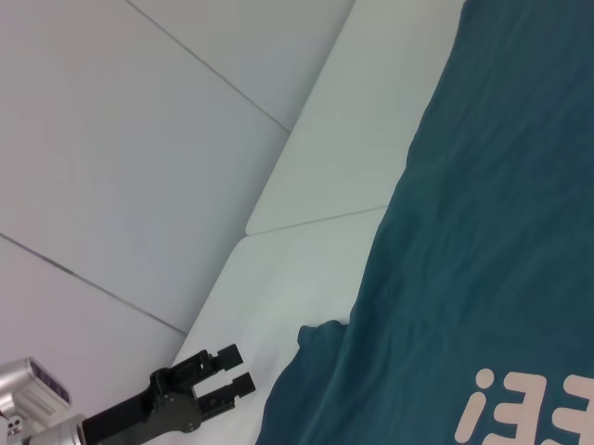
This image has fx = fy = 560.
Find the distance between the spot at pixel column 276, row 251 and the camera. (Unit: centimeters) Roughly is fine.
approx. 75 cm
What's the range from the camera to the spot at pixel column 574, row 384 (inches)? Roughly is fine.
approx. 13 in
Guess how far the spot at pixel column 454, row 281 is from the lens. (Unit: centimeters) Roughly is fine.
approx. 45 cm
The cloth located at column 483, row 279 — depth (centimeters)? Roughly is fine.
approx. 42 cm
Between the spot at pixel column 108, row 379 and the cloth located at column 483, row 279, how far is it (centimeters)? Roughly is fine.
approx. 64 cm
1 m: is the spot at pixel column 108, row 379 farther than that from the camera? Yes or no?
no
